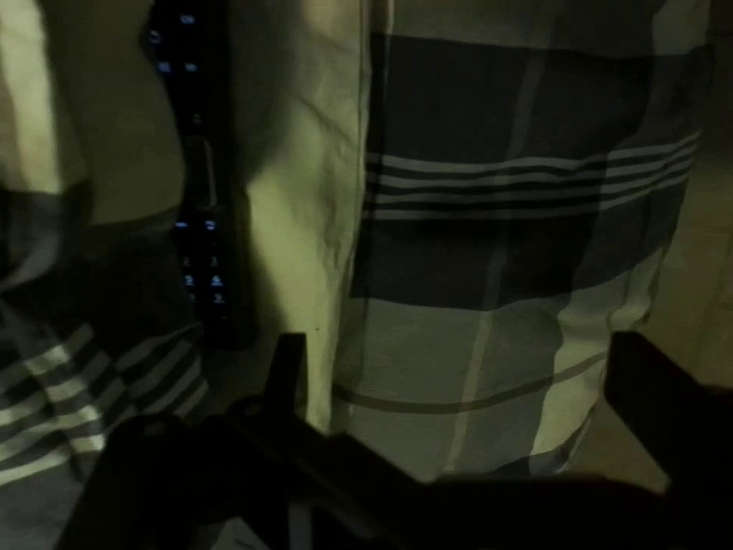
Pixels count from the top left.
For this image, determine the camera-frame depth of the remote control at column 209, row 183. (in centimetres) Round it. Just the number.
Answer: 25
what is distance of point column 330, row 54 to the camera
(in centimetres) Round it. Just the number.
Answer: 24
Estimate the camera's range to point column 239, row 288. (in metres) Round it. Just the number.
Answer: 0.28
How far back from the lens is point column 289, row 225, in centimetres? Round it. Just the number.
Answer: 28
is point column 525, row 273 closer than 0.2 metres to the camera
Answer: no
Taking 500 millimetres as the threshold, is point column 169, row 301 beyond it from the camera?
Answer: no
